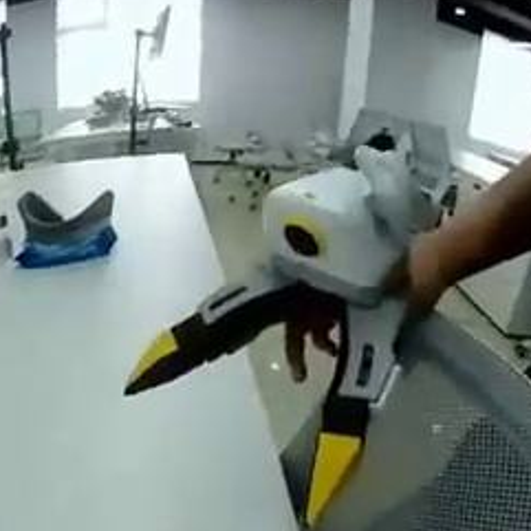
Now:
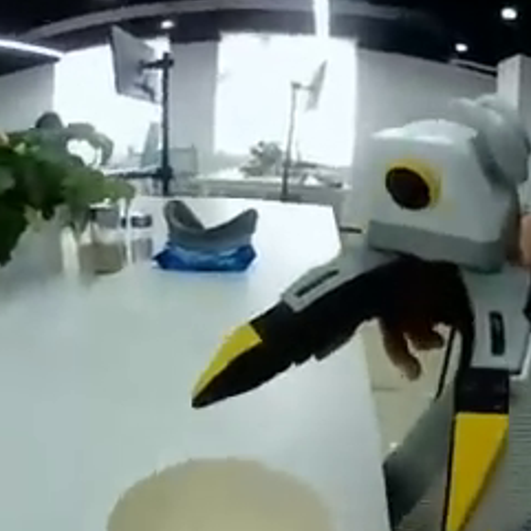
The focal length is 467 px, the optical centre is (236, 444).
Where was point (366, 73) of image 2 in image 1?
[212, 9]
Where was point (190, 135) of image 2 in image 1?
[33, 98]
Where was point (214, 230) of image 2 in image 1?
[73, 220]
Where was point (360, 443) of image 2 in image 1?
[247, 438]
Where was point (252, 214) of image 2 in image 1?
[108, 196]
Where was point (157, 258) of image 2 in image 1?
[18, 259]
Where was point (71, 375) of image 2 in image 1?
out of view
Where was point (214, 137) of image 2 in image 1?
[57, 94]
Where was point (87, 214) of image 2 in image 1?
out of view
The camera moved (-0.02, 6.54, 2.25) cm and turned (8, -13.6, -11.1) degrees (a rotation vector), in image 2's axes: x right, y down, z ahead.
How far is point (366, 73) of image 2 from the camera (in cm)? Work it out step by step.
In image 1: (212, 9)
Lens distortion: too large to triangulate
Depth by eye ≈ 392.3 cm
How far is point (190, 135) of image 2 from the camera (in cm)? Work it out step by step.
In image 1: (33, 98)
Lens distortion: too large to triangulate
Depth by eye ≈ 446.6 cm
